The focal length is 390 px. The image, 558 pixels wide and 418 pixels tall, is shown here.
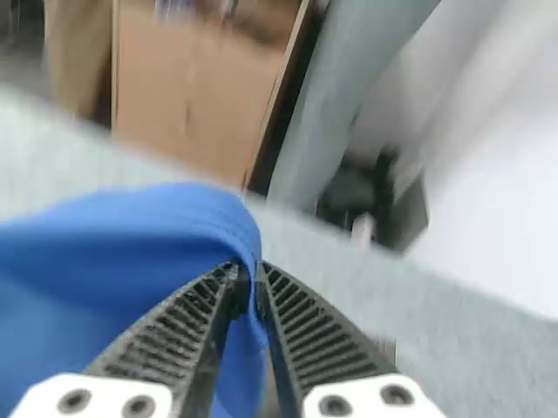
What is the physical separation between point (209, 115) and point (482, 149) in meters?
0.80

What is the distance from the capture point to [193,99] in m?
1.25

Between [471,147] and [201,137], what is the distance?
2.722 ft

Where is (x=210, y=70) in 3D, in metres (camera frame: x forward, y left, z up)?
(1.165, 0.187, 0.392)

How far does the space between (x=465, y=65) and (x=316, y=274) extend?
1089mm

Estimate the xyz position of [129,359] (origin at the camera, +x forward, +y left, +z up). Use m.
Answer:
(0.086, 0.031, -0.033)

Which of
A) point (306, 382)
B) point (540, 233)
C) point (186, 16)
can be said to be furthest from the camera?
point (186, 16)

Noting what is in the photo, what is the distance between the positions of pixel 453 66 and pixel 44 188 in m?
1.30

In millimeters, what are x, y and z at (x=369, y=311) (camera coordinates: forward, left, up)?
(495, -119, -133)

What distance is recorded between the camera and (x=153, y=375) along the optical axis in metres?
0.08

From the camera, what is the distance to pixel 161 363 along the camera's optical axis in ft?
0.28

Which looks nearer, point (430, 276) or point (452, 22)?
point (430, 276)

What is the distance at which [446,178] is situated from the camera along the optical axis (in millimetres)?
1175

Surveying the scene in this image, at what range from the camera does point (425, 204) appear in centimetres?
125.2

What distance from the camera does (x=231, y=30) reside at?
1110mm

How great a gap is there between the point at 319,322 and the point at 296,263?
41.5 cm

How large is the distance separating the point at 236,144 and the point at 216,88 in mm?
206

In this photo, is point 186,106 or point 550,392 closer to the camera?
point 550,392

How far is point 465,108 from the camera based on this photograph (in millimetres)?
1196

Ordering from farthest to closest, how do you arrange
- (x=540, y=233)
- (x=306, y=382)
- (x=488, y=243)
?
(x=488, y=243) → (x=540, y=233) → (x=306, y=382)

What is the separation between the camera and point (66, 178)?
0.49m

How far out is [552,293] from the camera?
28.06 inches

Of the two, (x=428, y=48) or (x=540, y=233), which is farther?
(x=428, y=48)
